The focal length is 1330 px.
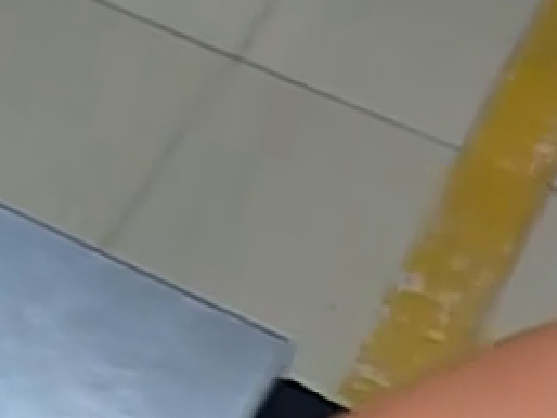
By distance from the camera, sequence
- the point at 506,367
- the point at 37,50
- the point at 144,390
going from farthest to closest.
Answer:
the point at 37,50
the point at 144,390
the point at 506,367

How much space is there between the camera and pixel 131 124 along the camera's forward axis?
1.711m

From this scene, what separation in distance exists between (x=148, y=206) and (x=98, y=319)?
1239 mm

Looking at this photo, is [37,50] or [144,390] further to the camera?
[37,50]

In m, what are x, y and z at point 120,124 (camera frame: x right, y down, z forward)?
(-0.205, -0.110, 1.712)

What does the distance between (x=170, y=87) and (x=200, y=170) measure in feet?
0.420

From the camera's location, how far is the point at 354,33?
1.945m

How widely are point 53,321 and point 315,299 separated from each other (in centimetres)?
131.4

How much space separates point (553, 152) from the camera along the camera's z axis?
162.2cm

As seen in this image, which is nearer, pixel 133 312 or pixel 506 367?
pixel 506 367

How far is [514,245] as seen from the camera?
1.473 m

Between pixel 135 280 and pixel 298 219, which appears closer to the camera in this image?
pixel 135 280

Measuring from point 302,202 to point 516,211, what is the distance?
34.7 cm

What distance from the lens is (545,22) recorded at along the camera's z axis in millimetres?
1671

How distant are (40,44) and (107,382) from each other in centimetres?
118.1

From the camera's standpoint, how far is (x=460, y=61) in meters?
1.956

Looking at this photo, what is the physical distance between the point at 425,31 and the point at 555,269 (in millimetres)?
589

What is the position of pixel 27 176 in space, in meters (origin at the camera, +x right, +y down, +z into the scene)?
(-0.334, -0.044, 1.744)

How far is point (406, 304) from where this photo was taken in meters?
1.433

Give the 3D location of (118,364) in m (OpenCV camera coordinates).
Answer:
(-0.065, 0.063, 0.533)

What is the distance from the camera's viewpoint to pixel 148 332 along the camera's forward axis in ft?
1.772

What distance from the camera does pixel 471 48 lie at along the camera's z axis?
6.366 ft

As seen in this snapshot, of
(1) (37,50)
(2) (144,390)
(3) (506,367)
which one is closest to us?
(3) (506,367)
